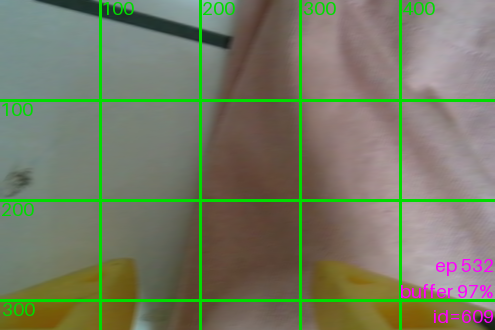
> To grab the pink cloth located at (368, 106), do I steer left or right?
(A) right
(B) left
A
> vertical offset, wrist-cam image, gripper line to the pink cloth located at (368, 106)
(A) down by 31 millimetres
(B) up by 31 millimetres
B
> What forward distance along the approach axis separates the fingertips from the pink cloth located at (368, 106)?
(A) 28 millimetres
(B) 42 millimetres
B
